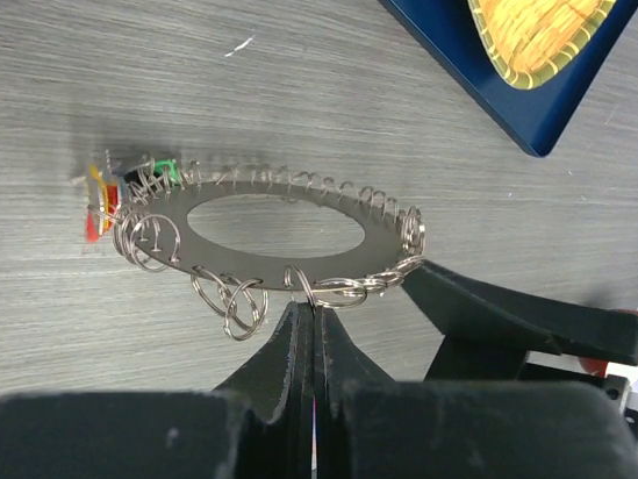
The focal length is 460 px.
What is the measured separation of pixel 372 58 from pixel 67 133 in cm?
21.3

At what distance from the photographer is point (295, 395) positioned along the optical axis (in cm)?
7.2

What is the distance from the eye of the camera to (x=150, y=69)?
273mm

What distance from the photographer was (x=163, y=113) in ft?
0.93

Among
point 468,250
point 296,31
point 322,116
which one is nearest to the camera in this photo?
point 296,31

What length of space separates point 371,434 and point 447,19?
38.9cm

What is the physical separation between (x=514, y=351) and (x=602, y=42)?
38.4 cm

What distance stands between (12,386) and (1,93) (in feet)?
0.59

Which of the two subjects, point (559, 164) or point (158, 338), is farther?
point (559, 164)

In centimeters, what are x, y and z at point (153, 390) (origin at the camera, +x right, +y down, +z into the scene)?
(-12.4, 11.3, 33.8)

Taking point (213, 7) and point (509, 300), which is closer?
point (509, 300)

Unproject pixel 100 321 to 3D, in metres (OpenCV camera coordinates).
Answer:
(-0.146, 0.055, 0.303)

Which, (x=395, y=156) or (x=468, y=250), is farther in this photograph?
(x=468, y=250)

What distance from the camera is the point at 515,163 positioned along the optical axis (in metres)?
0.45

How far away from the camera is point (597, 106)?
489 millimetres

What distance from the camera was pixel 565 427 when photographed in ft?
0.10

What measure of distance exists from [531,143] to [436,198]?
0.12 metres

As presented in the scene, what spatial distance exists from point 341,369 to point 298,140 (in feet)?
0.87

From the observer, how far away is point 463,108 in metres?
0.40

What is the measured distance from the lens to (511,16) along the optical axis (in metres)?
0.38

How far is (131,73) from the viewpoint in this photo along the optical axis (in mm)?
269

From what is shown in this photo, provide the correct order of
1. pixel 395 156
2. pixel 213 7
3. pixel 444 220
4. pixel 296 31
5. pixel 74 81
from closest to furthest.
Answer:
1. pixel 74 81
2. pixel 213 7
3. pixel 296 31
4. pixel 395 156
5. pixel 444 220

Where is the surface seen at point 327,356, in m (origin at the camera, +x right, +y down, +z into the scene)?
(0.002, 0.024, 0.094)
